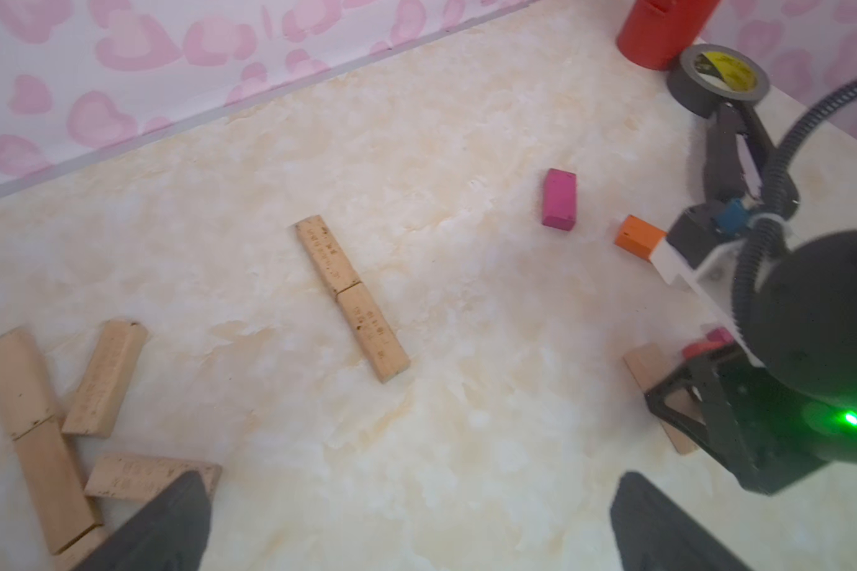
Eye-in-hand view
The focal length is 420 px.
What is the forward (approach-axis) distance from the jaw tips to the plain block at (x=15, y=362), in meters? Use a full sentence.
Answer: Along where the gripper points, the separation between its tips and the plain block at (x=15, y=362) is 0.169 m.
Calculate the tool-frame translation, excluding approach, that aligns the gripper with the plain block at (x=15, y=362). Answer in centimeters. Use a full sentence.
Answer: In the tool frame, pointing the fingers straight at the plain block at (x=15, y=362) calls for a shift of 27.9 cm left and 10.8 cm down.
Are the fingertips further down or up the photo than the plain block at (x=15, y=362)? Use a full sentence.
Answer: The fingertips are further down in the photo.
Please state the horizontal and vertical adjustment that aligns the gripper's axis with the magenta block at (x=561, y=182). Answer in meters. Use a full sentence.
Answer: In the end effector's frame, pointing the fingers straight at the magenta block at (x=561, y=182) calls for a shift of 0.152 m right and 0.039 m down.
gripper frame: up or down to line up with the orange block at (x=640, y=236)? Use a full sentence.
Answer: To aim directly at the orange block at (x=640, y=236), the end effector must shift, in its own frame, down.
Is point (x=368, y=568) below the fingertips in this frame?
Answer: Yes.
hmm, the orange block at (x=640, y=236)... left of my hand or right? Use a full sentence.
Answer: The orange block at (x=640, y=236) lies to the gripper's right.
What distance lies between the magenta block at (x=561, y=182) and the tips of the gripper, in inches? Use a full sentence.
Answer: The Euclidean distance from the gripper fingertips to the magenta block at (x=561, y=182) is 14.8 in.
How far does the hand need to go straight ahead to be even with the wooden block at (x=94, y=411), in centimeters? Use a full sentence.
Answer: In the gripper's forward direction, the gap from the tips to the wooden block at (x=94, y=411) measures 14.4 cm.
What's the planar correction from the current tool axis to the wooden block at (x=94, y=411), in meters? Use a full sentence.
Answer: The in-plane displacement from the gripper axis to the wooden block at (x=94, y=411) amounts to 0.213 m left and 0.127 m down.
